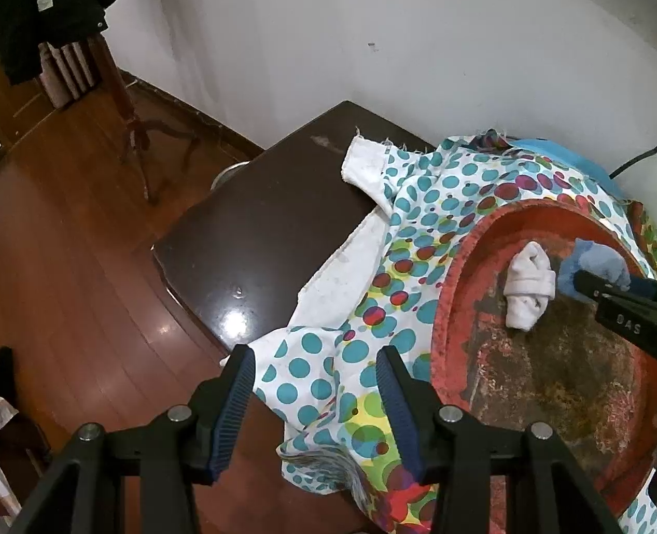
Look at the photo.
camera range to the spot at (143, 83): 132.1 cm.
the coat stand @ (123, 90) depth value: 76.6 cm.
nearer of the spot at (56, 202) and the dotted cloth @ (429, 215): The dotted cloth @ (429, 215).
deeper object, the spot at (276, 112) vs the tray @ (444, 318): The spot at (276, 112).
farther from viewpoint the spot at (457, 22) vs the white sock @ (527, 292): The spot at (457, 22).
